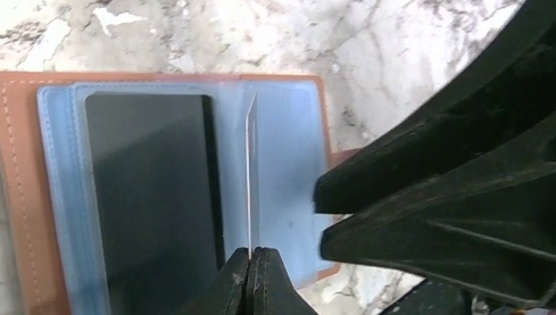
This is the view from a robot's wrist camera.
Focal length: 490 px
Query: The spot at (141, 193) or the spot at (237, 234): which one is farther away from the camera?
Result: spot at (237, 234)
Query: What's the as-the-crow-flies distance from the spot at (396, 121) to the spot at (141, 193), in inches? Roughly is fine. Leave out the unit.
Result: 8
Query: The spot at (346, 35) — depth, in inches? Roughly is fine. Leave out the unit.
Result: 11
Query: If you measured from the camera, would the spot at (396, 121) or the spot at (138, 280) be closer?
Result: spot at (138, 280)
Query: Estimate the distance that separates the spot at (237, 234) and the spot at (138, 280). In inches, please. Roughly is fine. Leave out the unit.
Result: 2
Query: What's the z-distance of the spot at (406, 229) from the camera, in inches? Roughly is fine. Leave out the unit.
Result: 7
